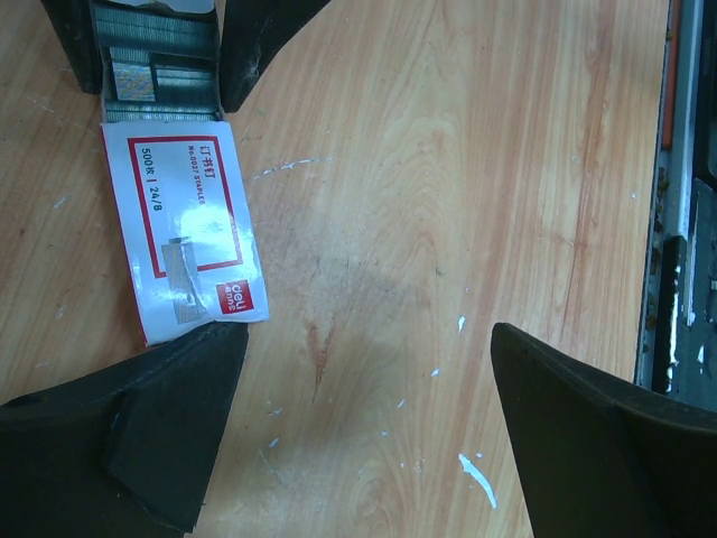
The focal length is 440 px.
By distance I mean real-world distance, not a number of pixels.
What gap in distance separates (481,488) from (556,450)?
118mm

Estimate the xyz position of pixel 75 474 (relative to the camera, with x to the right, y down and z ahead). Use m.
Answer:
(-0.045, 0.032, 0.068)

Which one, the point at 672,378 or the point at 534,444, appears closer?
the point at 534,444

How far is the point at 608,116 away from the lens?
10.68 inches

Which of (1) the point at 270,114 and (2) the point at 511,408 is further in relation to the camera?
(1) the point at 270,114

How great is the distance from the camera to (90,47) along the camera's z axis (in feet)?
0.369

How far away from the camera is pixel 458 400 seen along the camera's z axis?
19.6 cm

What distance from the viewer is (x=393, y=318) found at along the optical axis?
0.184 metres

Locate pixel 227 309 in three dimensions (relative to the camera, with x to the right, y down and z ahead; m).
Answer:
(-0.044, 0.012, 0.139)

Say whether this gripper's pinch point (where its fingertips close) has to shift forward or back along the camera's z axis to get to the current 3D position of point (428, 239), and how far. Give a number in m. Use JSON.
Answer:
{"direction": "forward", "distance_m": 0.047}

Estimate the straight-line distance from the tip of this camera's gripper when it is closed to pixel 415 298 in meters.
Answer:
0.047

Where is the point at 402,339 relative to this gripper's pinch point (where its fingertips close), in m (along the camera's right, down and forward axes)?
(0.017, 0.009, 0.036)

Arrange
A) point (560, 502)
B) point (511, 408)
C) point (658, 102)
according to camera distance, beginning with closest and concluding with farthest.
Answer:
1. point (560, 502)
2. point (511, 408)
3. point (658, 102)

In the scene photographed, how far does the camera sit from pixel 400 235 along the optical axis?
0.620 feet

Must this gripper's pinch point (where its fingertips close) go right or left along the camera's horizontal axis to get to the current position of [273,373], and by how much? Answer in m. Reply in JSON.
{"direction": "left", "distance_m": 0.032}

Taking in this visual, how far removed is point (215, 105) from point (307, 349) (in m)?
0.091

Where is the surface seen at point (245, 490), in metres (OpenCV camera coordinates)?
(-0.041, 0.075, 0.149)

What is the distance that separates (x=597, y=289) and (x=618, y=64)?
0.499 ft

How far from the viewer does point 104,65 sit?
131mm

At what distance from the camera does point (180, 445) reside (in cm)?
10.5

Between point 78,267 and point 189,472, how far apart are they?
0.071m

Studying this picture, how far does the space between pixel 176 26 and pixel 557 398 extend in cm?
15.7

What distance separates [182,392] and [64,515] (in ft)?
0.123

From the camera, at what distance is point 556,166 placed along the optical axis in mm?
242

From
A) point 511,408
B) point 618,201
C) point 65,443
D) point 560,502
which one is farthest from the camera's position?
point 618,201

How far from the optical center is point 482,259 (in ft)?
0.689

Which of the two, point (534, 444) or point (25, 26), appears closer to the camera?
point (534, 444)
